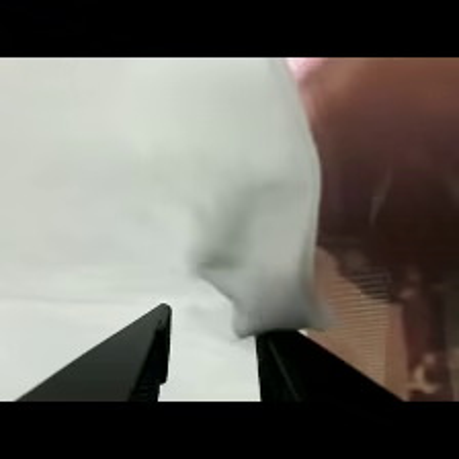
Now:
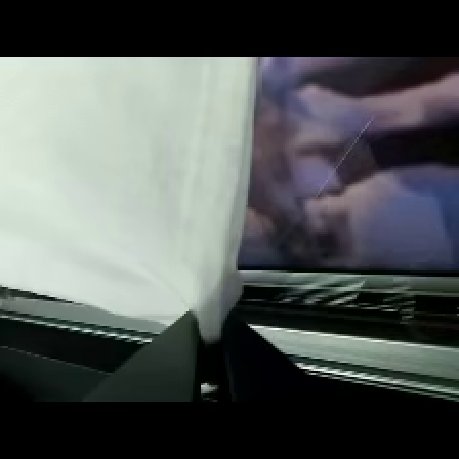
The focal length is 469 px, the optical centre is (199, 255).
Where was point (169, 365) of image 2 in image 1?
on the gripper
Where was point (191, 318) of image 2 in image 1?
on the gripper
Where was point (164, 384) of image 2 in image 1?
on the gripper
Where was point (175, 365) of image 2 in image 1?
on the gripper
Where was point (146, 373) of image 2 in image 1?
on the gripper
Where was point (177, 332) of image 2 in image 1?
on the gripper
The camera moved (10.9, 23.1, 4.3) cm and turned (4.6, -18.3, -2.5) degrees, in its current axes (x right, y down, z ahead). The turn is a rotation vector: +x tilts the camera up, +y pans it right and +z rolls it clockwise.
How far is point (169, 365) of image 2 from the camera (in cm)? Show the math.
In image 1: it moves with the camera, so can't triangulate
Depth ≈ 11.5 cm
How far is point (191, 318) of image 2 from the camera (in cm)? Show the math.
In image 1: it moves with the camera, so can't triangulate
Depth ≈ 15.2 cm
